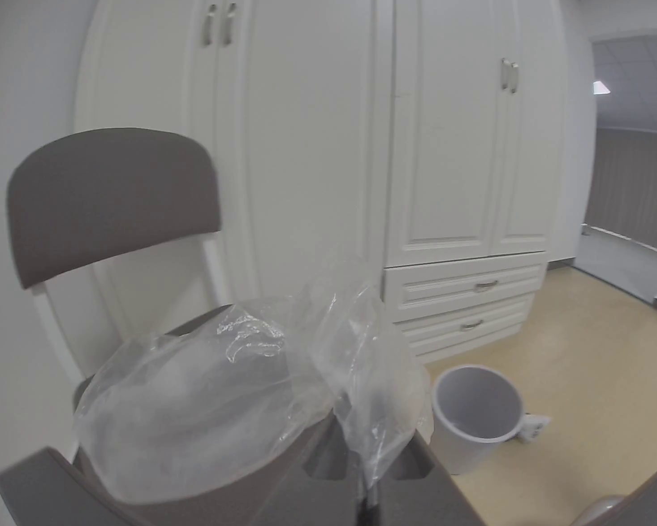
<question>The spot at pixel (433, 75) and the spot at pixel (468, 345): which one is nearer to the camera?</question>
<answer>spot at pixel (433, 75)</answer>
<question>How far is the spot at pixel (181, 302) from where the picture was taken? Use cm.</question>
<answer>56.0</answer>
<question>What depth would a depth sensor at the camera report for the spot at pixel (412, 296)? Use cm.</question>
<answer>65.8</answer>
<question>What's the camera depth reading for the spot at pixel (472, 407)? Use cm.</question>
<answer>50.9</answer>
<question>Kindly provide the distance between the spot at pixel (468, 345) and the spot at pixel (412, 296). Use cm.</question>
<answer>45.4</answer>
